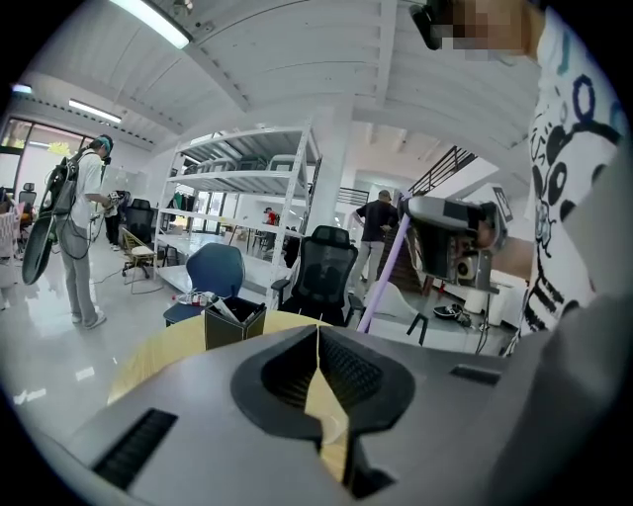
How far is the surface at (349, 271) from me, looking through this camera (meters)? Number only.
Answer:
1.31
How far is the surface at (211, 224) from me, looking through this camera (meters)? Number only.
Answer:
6.23
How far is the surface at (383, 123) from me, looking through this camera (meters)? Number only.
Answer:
1.46
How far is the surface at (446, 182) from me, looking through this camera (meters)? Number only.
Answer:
2.71
